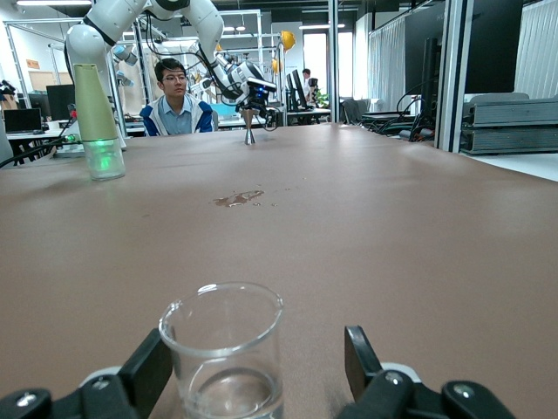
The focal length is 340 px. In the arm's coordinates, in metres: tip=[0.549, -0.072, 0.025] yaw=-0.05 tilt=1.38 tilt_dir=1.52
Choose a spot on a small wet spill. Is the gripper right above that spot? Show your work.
Small wet spill: at (237, 198)
Going straight down, the gripper lands at: (259, 344)
Offset right in the picture ≈ -0.053 m
Offset up in the picture ≈ 0.370 m
Picture right, in the arm's axes = (cos(yaw), sin(yaw)) = (cos(-0.05), sin(-0.05)) = (0.999, -0.050)
Picture up, in the arm's axes = (-sin(yaw), cos(yaw)) = (0.050, 0.999)
Move = offset right * picture right + offset up * picture up = -0.053 * (0.999, -0.050) + 0.370 * (0.050, 0.999) = (-0.034, 0.372) m
New position = tip + move = (0.549, -0.072) + (-0.034, 0.372) = (0.515, 0.300) m
Distance to move = sqrt((-0.034)^2 + 0.372^2) = 0.374 m
Lined up (within 0.02 m)? 0.374 >= 0.02, so no
